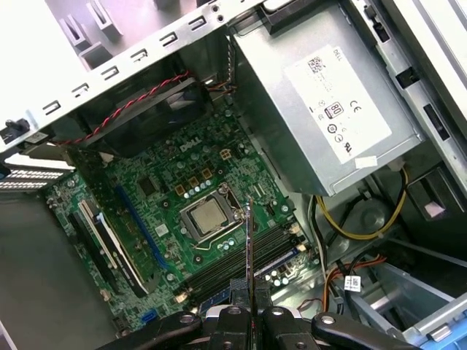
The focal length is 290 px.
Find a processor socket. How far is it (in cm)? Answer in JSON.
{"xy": [216, 213], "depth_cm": 33.6}
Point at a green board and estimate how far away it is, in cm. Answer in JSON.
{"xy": [209, 153], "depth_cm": 34.3}
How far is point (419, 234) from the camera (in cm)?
31.2
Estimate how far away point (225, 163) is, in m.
0.343
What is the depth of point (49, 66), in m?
0.356
